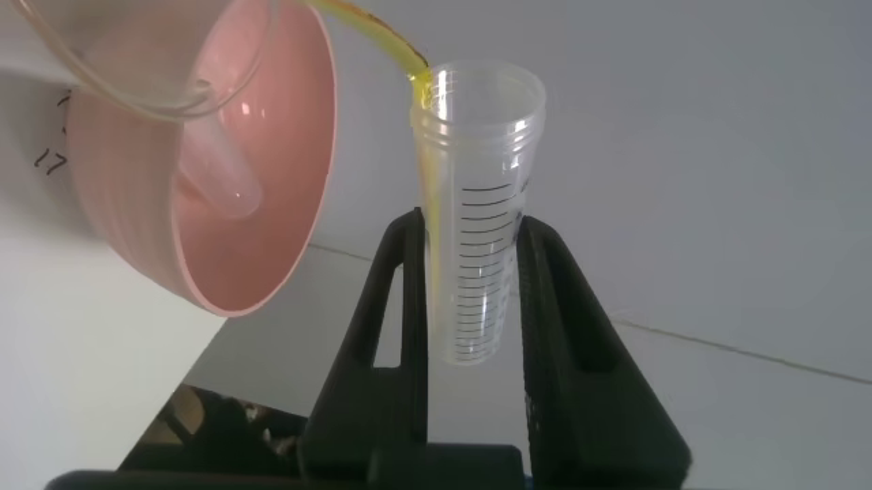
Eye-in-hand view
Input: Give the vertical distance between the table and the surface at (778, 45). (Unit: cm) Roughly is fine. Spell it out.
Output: thirty-two centimetres
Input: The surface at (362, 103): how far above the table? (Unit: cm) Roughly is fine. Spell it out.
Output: seven centimetres
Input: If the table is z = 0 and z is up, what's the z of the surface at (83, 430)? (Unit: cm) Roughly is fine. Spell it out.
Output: zero centimetres
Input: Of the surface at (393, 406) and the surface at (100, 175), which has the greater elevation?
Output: the surface at (393, 406)
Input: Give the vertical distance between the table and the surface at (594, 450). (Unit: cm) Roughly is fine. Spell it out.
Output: nineteen centimetres
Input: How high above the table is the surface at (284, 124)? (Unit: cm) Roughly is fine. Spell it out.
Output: five centimetres
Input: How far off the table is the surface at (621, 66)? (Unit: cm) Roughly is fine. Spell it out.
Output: twenty-four centimetres
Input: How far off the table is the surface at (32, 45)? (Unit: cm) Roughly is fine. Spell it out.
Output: zero centimetres
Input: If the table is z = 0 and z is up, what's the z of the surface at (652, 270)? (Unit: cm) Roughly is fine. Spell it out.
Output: thirty-three centimetres
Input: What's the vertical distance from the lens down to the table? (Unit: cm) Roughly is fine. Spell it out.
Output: seventeen centimetres
